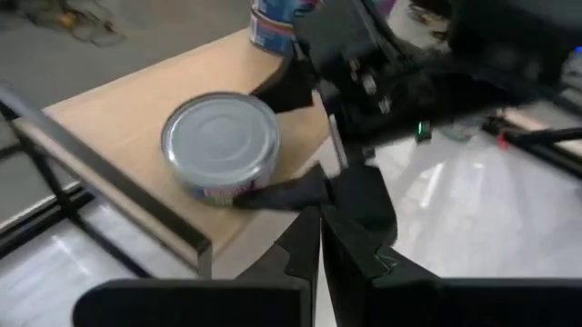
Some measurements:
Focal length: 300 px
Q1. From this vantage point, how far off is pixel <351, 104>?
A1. approximately 7.3 inches

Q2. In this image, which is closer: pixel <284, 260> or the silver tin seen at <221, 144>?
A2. pixel <284, 260>

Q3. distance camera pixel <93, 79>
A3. approximately 66.6 inches

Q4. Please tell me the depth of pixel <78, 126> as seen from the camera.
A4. approximately 9.1 inches

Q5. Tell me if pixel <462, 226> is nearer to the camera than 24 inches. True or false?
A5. true

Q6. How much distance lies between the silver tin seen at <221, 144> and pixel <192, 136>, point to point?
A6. approximately 0.8 inches

